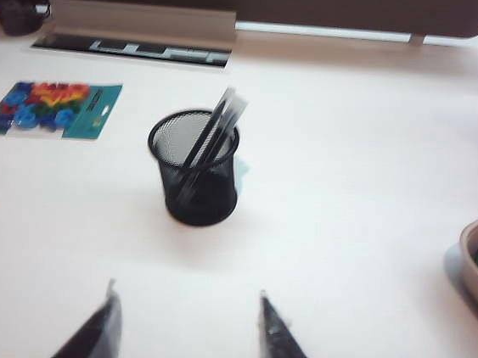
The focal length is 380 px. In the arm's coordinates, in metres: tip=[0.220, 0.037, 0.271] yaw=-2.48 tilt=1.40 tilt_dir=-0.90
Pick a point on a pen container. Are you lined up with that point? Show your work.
Pen container: pixel (196, 167)
Going straight down, the gripper lands: below the image
Gap right in the image ≈ -0.025 m
Gap up in the image ≈ 0.206 m
Image right, in the arm's axes = (cos(yaw), sin(yaw)) = (cos(-2.48), sin(-2.48)) = (-0.789, -0.614)
Image up, in the arm's axes = (-sin(yaw), cos(yaw)) = (0.614, -0.789)
Move = gap right × image right + gap up × image up = -0.025 × (-0.789, -0.614) + 0.206 × (0.614, -0.789) = (0.146, -0.147) m
Goal = tip + move = (0.220, 0.037) + (0.146, -0.147) = (0.366, -0.110) m
Length of the move = √(0.146² + (-0.147)²) = 0.207 m
Lined up (within 0.02 m)? 0.207 ≥ 0.02, so no
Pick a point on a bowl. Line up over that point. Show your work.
Bowl: pixel (477, 269)
Going straight down, the gripper lands: below the image
Gap right in the image ≈ 0.213 m
Gap up in the image ≈ 0.137 m
Image right, in the arm's axes = (cos(yaw), sin(yaw)) = (cos(-2.48), sin(-2.48)) = (-0.789, -0.614)
Image up, in the arm's axes = (-sin(yaw), cos(yaw)) = (0.614, -0.789)
Move = gap right × image right + gap up × image up = 0.213 × (-0.789, -0.614) + 0.137 × (0.614, -0.789) = (-0.084, -0.239) m
Goal = tip + move = (0.220, 0.037) + (-0.084, -0.239) = (0.136, -0.202) m
Length of the move = √((-0.084)² + (-0.239)²) = 0.253 m
Already lined up (within 0.02 m)? 0.253 ≥ 0.02, so no
